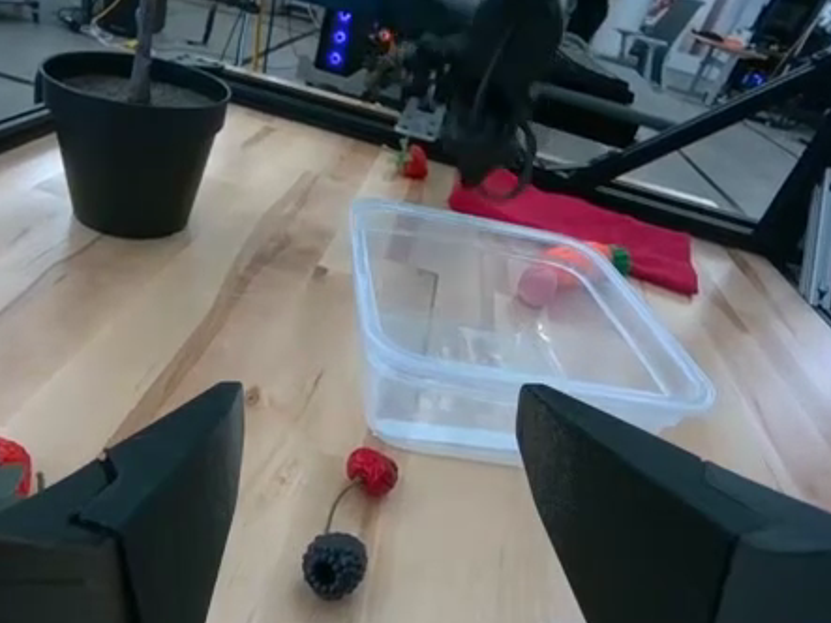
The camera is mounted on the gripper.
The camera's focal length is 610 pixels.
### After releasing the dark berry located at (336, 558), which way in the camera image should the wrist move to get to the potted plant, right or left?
left

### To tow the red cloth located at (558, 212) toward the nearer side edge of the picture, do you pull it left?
no

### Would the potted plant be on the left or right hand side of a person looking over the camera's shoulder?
left

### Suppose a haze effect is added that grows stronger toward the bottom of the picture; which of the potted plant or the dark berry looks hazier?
the dark berry

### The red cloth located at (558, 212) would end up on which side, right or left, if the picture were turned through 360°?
right

